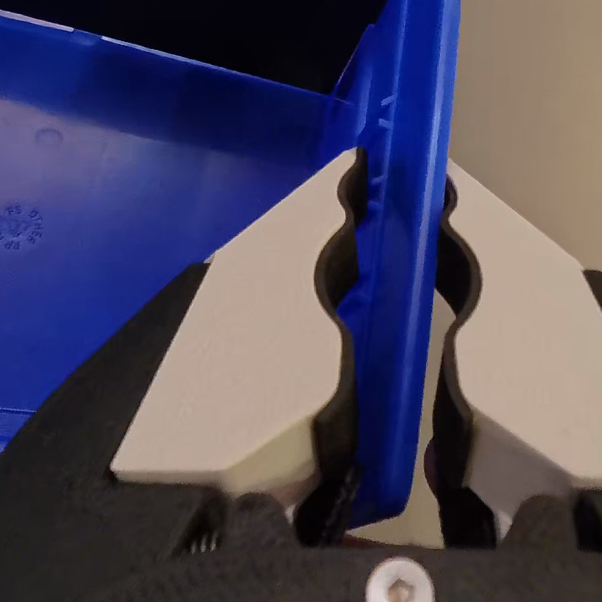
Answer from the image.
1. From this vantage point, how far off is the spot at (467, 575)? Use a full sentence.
The spot at (467, 575) is at a depth of 54 millimetres.
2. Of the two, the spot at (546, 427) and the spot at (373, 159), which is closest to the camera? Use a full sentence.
Weighing the spot at (546, 427) against the spot at (373, 159) for camera distance, the nearer is the spot at (546, 427).
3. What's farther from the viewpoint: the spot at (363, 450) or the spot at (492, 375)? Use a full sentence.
In this photo, of the spot at (363, 450) and the spot at (492, 375), the more distant one is the spot at (363, 450).
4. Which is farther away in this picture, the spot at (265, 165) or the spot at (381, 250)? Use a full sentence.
Between the spot at (265, 165) and the spot at (381, 250), the object deeper in the scene is the spot at (265, 165).
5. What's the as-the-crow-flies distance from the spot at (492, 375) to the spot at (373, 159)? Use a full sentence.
Measured in 3D, the distance from the spot at (492, 375) to the spot at (373, 159) is 82 millimetres.
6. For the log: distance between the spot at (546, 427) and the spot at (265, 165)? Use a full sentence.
Going straight from the spot at (546, 427) to the spot at (265, 165) covers 162 millimetres.
